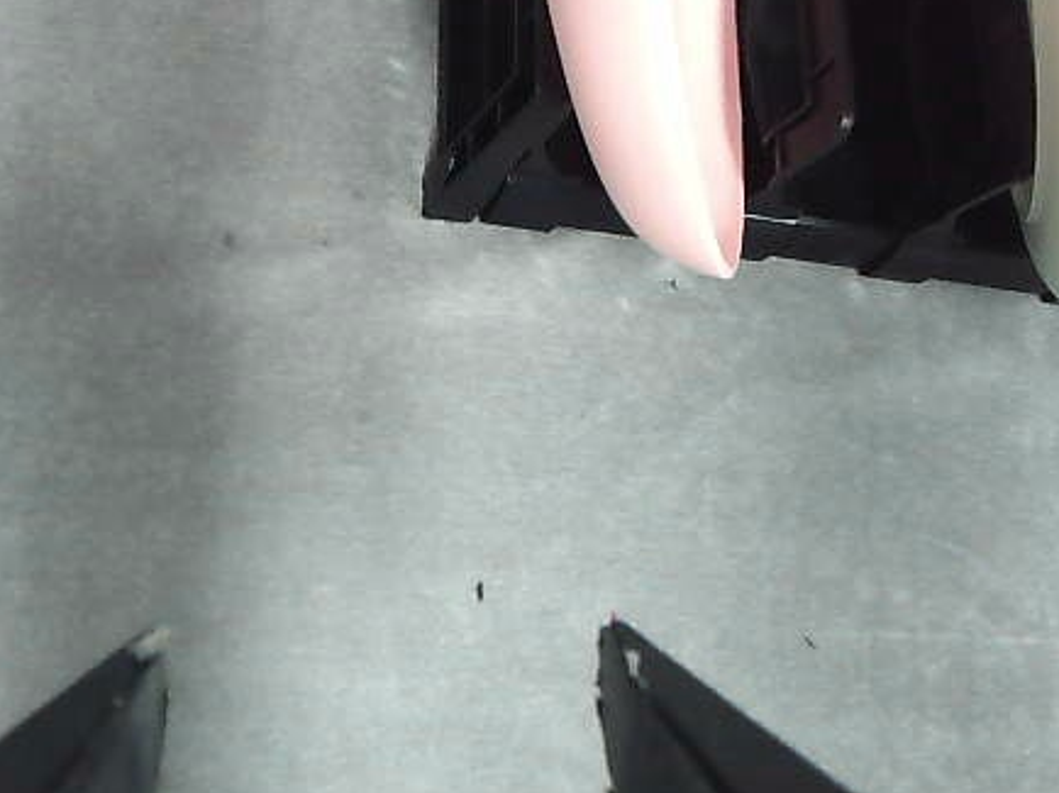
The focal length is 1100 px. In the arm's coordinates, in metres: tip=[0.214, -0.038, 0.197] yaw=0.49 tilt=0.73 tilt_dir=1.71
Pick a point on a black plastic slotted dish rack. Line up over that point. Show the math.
Black plastic slotted dish rack: pixel (884, 59)
Going straight down, the gripper lands at: (184, 722)
Offset right in the picture ≈ 0.220 m
Offset up in the picture ≈ 0.216 m
Picture right, in the arm's axes = (cos(yaw), sin(yaw)) = (cos(0.49), sin(0.49)) = (0.882, 0.471)
Picture up, in the arm's axes = (-sin(yaw), cos(yaw)) = (-0.471, 0.882)
Move = offset right × picture right + offset up × picture up = 0.220 × (0.882, 0.471) + 0.216 × (-0.471, 0.882) = (0.092, 0.294) m
New position = tip + move = (0.214, -0.038) + (0.092, 0.294) = (0.306, 0.256) m
Length of the move = √(0.092² + 0.294²) = 0.308 m
Lined up before moving (within 0.02 m)? 0.308 ≥ 0.02, so no
